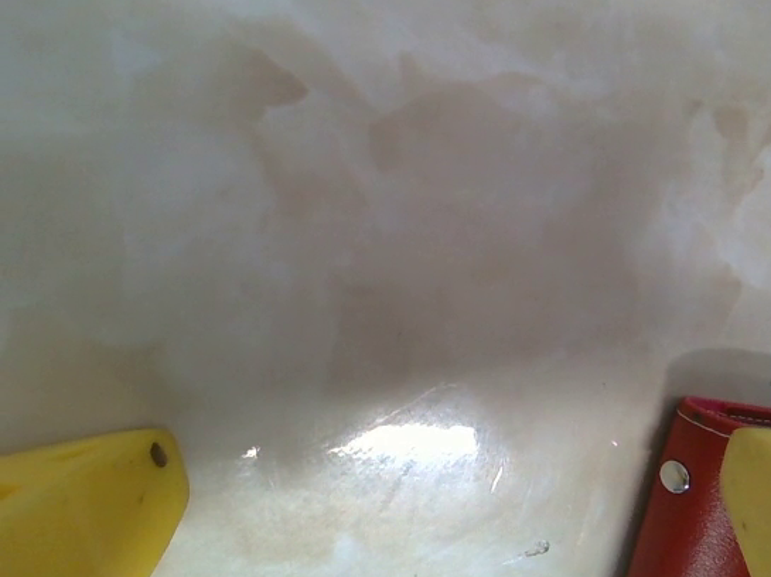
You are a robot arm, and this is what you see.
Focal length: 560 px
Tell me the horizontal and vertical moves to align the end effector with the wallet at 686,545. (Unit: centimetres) Right 5.2 cm and down 3.9 cm.
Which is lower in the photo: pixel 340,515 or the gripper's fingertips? Pixel 340,515.
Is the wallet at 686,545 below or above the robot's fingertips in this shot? Below.
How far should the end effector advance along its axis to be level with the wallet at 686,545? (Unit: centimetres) 1.1 cm.
